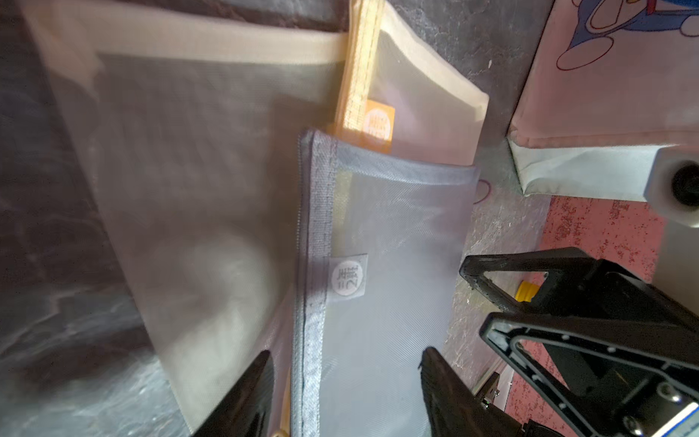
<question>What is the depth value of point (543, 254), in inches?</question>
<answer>~6.9 inches</answer>
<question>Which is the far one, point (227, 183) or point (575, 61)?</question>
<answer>point (575, 61)</answer>
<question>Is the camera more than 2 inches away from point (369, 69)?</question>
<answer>yes</answer>
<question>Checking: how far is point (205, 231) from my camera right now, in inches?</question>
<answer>~3.8 inches</answer>
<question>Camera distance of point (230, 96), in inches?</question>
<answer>~3.5 inches</answer>
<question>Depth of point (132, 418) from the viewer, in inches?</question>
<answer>~3.6 inches</answer>
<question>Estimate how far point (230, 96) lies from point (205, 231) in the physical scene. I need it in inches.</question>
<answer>~1.9 inches</answer>
